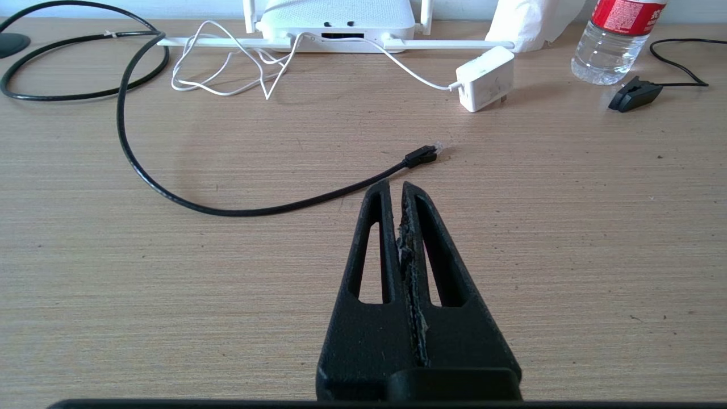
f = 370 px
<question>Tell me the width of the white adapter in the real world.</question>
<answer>66 mm</answer>
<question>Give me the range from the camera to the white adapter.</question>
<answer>406 mm</answer>
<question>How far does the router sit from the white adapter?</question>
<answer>221 mm</answer>
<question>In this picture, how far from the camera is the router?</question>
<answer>500 mm</answer>
